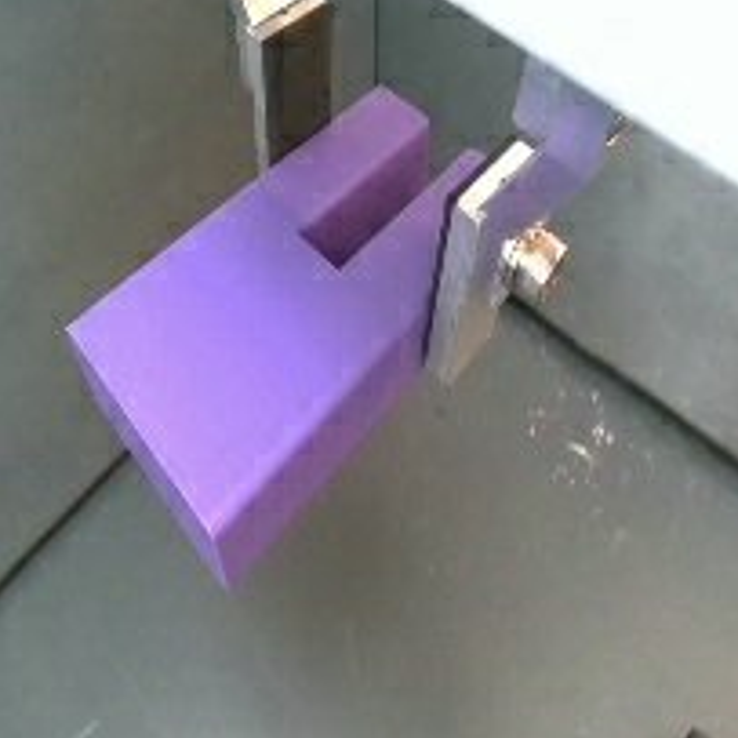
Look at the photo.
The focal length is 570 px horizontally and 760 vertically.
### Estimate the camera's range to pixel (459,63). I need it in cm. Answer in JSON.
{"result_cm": 35.0}

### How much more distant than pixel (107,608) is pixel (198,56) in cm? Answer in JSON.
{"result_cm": 4.6}

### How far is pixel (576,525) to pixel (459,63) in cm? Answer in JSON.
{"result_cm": 21.2}

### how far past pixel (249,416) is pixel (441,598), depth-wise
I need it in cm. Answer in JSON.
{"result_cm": 14.9}

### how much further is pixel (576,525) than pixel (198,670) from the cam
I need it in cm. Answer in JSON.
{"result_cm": 3.8}

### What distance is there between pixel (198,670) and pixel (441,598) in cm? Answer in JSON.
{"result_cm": 11.2}

